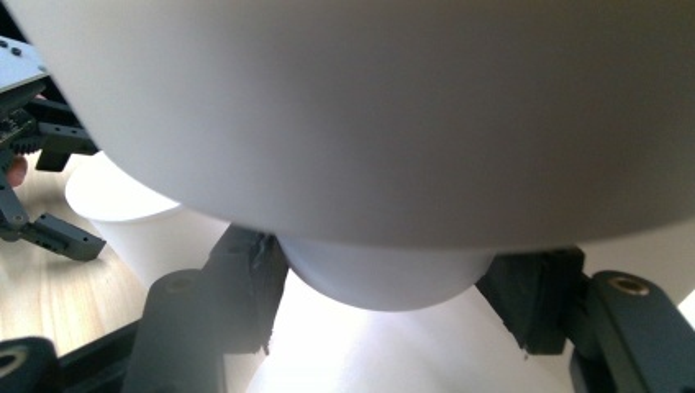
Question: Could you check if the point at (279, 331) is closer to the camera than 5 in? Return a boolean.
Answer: false

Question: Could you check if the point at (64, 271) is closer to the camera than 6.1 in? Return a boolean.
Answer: false

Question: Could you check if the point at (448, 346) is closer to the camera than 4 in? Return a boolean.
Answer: false

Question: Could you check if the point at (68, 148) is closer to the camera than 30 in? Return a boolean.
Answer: true

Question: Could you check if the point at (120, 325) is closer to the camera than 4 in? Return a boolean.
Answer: false

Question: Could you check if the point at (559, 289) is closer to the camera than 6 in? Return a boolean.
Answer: true

